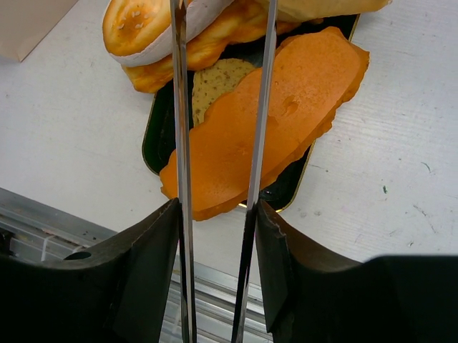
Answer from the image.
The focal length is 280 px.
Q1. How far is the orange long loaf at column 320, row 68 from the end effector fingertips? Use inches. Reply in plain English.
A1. The Euclidean distance from the gripper fingertips to the orange long loaf at column 320, row 68 is 6.4 inches.

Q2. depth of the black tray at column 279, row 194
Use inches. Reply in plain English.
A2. The scene depth at the black tray is 12.3 inches.

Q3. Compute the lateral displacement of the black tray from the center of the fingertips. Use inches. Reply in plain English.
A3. The left-right offset of the black tray with respect to the end effector is 2.4 inches right.

